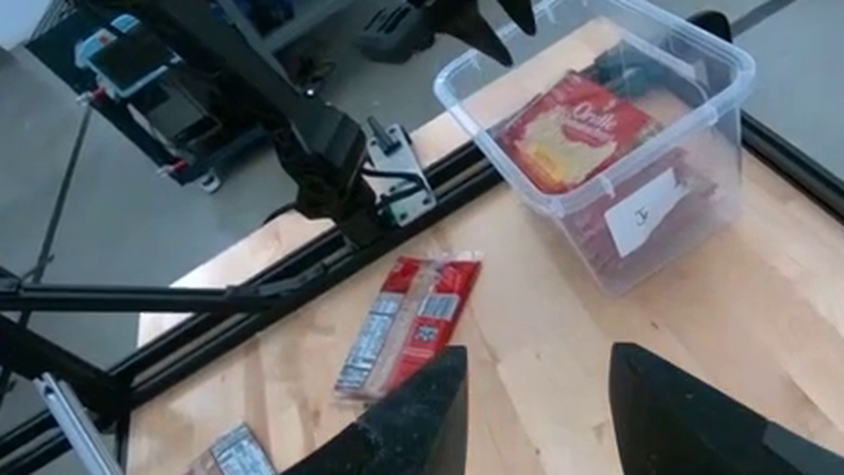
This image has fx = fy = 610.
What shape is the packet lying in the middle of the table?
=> Flat and rectangular
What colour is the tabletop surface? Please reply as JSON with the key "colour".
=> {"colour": "light brown"}
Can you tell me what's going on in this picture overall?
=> A light wooden table with black metal rails along its edge holds a clear plastic bin with red packets inside, and more packets lie on the tabletop. Dark gripper fingers reach in from the bottom of the view, and another black robotic arm or mechanism is near the top. Behind the table there is a grey floor with a cart of equipment on it.
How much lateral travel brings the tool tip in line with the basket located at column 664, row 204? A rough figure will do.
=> 13 cm right
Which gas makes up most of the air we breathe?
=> Nitrogen
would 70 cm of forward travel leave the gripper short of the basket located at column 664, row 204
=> nope
